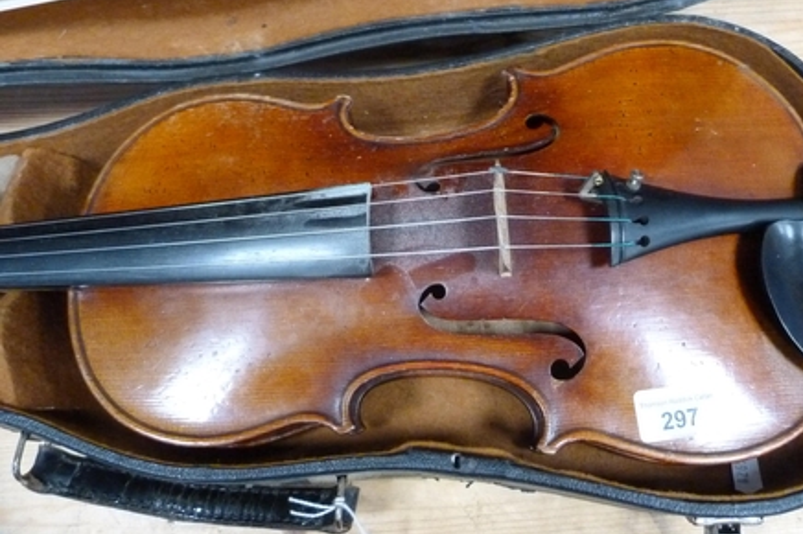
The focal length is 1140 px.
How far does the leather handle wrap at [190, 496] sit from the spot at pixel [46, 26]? 222 mm
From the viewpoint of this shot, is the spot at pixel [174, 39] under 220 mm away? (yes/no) No
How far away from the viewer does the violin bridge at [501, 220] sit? 472 mm
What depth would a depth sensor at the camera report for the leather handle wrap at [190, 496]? 482 mm
